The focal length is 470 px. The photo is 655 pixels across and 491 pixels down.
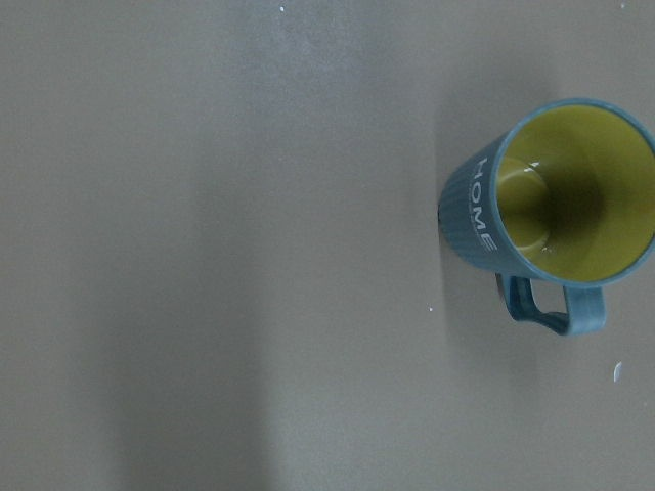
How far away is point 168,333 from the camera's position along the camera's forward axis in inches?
11.67

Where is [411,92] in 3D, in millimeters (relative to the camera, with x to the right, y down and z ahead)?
(54, -98, 305)

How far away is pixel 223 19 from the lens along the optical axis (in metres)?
0.301

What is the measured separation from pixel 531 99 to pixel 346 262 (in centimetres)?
16.1

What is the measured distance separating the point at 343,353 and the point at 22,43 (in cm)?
28.1

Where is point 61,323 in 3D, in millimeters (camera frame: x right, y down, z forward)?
(-166, 50, 294)

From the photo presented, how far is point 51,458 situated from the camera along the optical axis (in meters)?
0.292

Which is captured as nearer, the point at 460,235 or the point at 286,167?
the point at 460,235

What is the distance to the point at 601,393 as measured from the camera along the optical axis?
1.003 ft

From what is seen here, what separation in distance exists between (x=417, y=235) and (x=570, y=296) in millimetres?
106

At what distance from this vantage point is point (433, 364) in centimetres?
30.3

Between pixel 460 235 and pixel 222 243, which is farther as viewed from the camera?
pixel 222 243

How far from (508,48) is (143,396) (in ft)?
1.056

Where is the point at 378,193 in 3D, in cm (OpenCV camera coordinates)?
(3.2, -3.2, 30.3)

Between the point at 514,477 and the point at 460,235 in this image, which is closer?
the point at 460,235

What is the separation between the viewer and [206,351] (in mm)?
297

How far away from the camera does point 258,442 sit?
29.7 cm

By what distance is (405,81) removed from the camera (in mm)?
305

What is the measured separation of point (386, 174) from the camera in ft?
0.996

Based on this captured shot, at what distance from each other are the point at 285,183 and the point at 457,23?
0.154 m

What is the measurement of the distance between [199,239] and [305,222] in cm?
6.8
